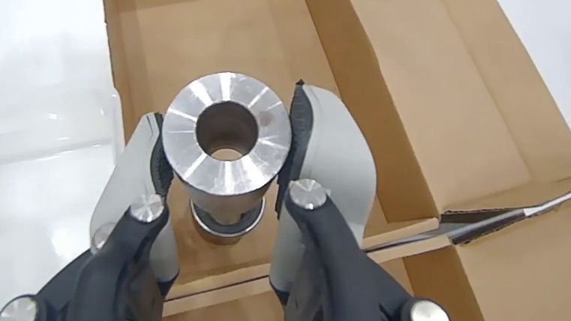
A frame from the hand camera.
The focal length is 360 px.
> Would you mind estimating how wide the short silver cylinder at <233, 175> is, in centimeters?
3.9 centimeters
